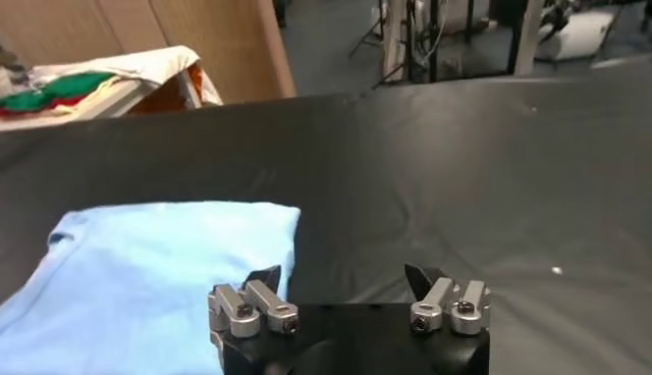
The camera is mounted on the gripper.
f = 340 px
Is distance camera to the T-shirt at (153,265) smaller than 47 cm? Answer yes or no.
yes
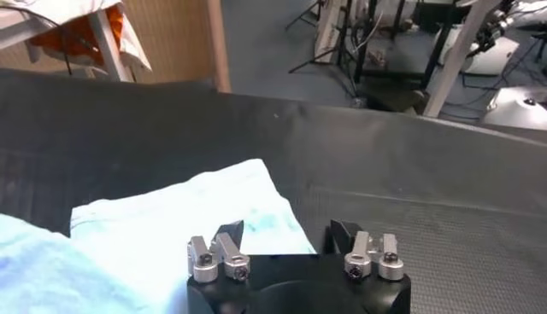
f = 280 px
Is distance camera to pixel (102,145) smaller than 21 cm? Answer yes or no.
no
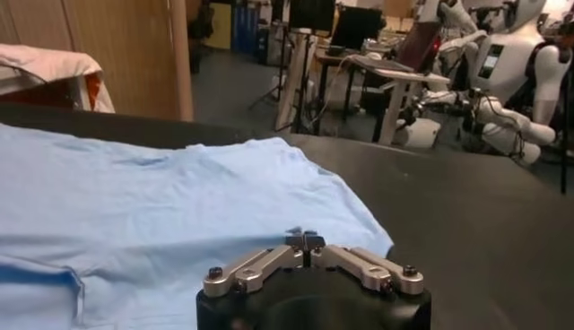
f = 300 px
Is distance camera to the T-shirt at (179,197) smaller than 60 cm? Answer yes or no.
yes
